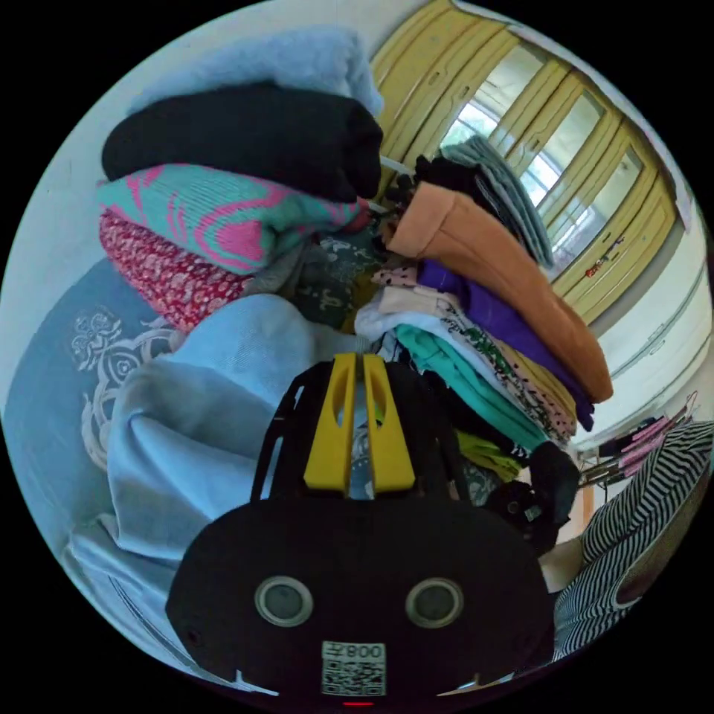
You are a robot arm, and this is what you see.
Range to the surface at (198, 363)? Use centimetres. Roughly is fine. 22 centimetres
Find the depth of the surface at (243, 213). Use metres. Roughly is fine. 0.15 metres
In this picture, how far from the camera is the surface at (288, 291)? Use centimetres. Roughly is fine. 28 centimetres
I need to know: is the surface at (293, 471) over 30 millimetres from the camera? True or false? True
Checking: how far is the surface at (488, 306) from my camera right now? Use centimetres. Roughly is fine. 18 centimetres
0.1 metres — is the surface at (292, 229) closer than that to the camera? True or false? False
